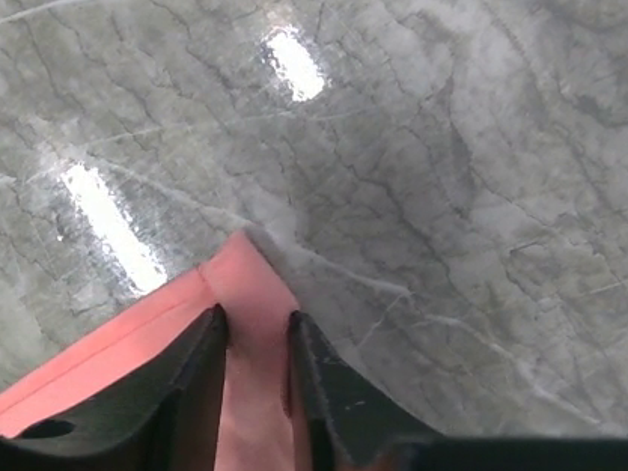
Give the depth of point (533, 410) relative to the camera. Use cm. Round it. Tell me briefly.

In camera coordinates, point (533, 410) has a depth of 15 cm.

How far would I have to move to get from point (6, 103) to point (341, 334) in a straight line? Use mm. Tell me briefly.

The distance of point (6, 103) from point (341, 334) is about 104 mm.

